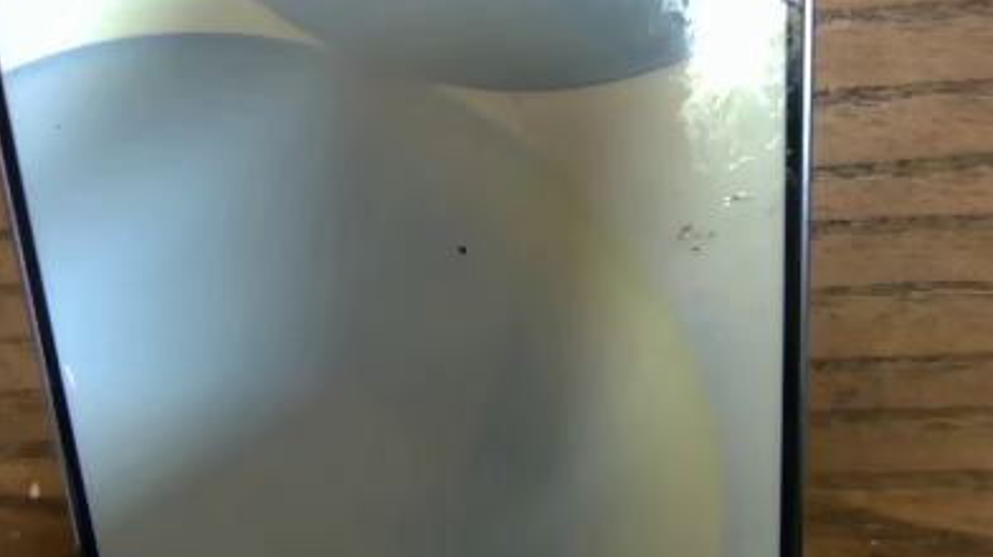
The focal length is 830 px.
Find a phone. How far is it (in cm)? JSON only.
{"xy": [401, 105], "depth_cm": 8.0}
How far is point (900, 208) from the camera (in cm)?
8.6
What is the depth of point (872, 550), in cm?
9.5
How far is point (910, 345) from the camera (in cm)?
8.9
